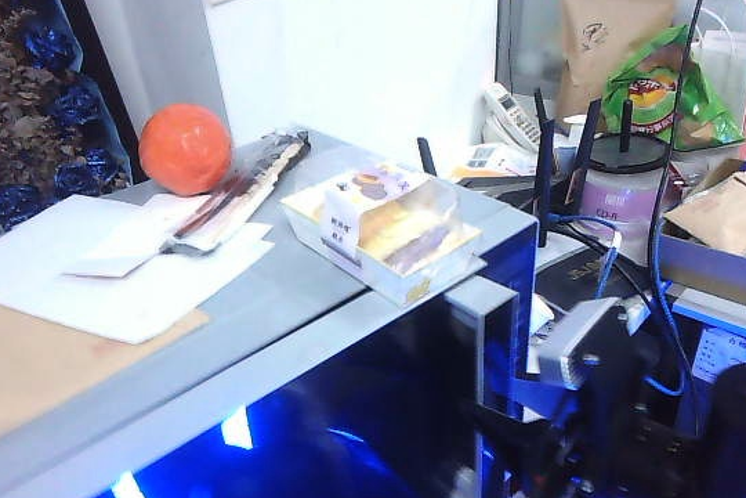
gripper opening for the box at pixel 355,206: 9.7 cm
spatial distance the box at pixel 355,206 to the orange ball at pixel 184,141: 19.7 cm
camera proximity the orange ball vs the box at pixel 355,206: The box
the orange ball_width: 7.4 cm
